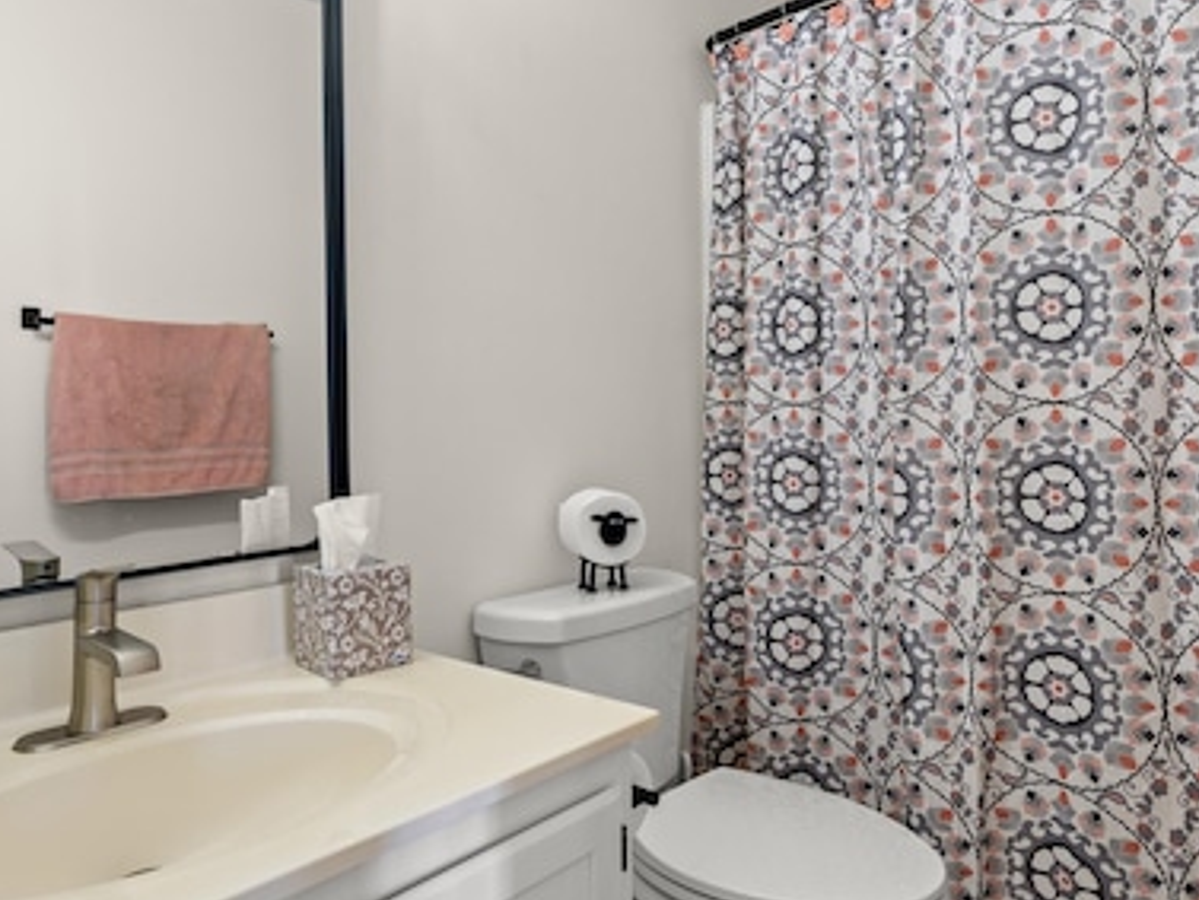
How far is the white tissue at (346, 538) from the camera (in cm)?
118.9
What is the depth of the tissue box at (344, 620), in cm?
116.5
